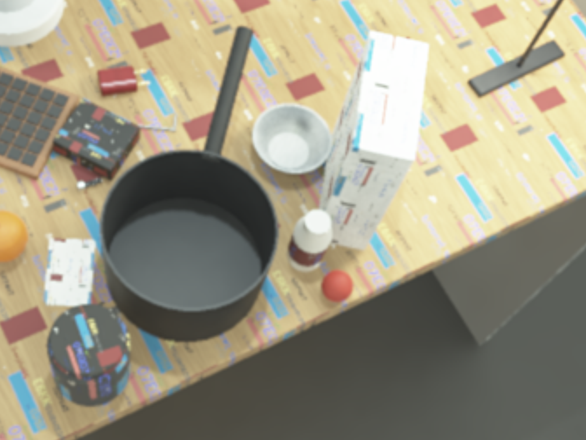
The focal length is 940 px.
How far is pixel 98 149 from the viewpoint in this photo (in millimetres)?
1165

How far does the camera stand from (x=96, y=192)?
3.842 feet

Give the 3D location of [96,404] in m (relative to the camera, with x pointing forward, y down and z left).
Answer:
(1.039, 0.207, 0.221)

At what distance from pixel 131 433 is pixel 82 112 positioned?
91.4 cm

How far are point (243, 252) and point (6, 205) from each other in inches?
11.67

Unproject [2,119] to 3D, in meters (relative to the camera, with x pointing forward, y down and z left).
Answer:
(1.177, -0.126, 0.365)

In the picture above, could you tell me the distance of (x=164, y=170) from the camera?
111.3 centimetres

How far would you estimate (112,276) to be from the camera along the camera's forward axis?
40.56 inches

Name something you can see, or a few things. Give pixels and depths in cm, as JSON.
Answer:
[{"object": "plug", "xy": [119, 81], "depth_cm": 122.2}, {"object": "box", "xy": [96, 138], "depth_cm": 117.2}, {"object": "bottle", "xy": [309, 241], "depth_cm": 110.5}]

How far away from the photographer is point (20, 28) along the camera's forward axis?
4.002ft

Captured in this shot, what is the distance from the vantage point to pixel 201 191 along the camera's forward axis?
1165 mm

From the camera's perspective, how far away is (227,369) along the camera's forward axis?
1988 mm

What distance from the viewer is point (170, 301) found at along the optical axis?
1.119 metres
